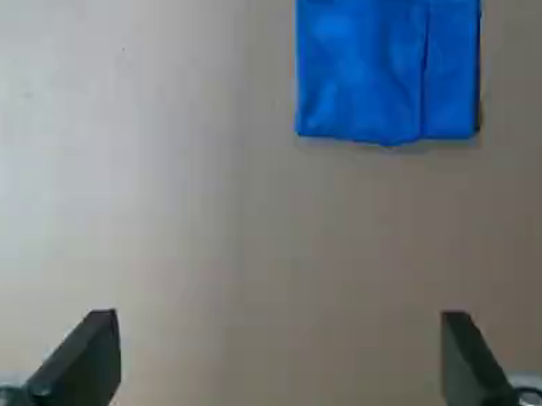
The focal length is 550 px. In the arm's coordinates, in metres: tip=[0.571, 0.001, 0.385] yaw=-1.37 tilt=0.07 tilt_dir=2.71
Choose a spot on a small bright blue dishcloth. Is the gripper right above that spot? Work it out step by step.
Small bright blue dishcloth: at (388, 49)
Going straight down, the gripper lands at: (321, 117)
Gap right in the image ≈ 0.062 m
Gap up in the image ≈ 0.064 m
Image right, in the arm's axes = (cos(yaw), sin(yaw)) = (cos(-1.37), sin(-1.37)) = (0.199, -0.980)
Image up, in the arm's axes = (-sin(yaw), cos(yaw)) = (0.980, 0.199)
Move = gap right * image right + gap up * image up = 0.062 * (0.199, -0.980) + 0.064 * (0.980, 0.199) = (0.075, -0.048) m
New position = tip + move = (0.571, 0.001) + (0.075, -0.048) = (0.646, -0.047) m
Distance to move = sqrt(0.075^2 + (-0.048)^2) = 0.089 m
Lined up (within 0.02 m)? 0.089 >= 0.02, so no
